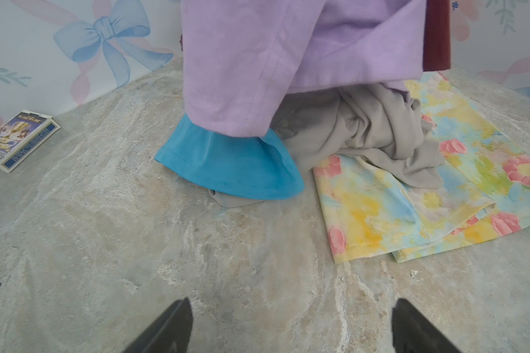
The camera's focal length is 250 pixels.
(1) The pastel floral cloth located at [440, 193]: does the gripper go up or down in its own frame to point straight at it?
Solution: Down
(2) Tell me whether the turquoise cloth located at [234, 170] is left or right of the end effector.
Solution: Left
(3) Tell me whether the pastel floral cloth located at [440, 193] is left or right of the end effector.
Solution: Right
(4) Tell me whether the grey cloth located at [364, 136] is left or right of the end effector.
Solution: Right
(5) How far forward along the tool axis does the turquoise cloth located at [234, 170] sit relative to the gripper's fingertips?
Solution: 20.3 centimetres
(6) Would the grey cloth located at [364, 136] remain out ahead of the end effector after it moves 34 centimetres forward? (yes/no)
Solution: No
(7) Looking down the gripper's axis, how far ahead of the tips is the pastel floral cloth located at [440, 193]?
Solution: 19.5 centimetres
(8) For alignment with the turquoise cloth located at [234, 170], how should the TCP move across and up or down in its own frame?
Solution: Left 6.4 centimetres and down 4.3 centimetres
